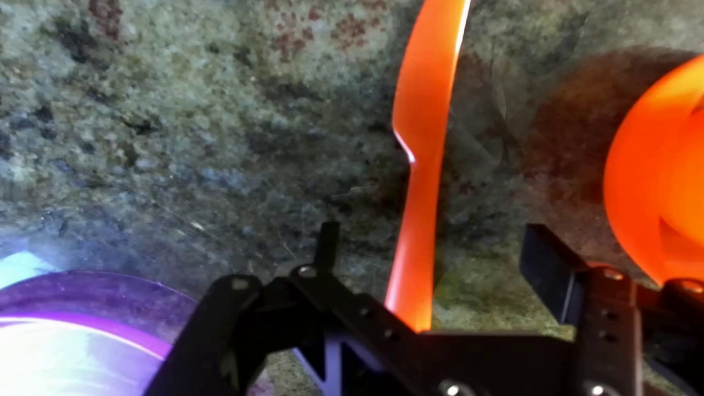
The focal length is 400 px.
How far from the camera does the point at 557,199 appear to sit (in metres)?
0.177

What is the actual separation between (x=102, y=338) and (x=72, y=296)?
2.3cm

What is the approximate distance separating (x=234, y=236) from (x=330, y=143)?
58 millimetres

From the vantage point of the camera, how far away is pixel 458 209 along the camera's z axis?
17.6 centimetres

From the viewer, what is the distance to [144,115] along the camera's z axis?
162mm

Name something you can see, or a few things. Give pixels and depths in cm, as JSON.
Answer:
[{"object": "knife", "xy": [421, 192], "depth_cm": 17.0}, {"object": "bowl", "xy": [625, 182], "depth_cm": 14.6}]

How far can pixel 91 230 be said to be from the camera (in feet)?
0.562

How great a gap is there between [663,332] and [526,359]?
55 millimetres

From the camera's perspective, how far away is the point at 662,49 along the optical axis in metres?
0.166

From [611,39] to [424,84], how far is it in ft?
0.257

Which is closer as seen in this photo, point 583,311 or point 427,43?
point 583,311

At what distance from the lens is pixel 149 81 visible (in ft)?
0.523

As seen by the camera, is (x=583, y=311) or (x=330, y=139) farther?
(x=330, y=139)

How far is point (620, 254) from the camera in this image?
0.184 m

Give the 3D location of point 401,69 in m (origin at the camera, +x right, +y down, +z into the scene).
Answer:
(0.018, -0.052, 0.161)

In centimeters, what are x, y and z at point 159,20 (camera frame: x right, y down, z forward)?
(-7.5, -6.9, 15.5)

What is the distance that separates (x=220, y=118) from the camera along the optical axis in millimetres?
164
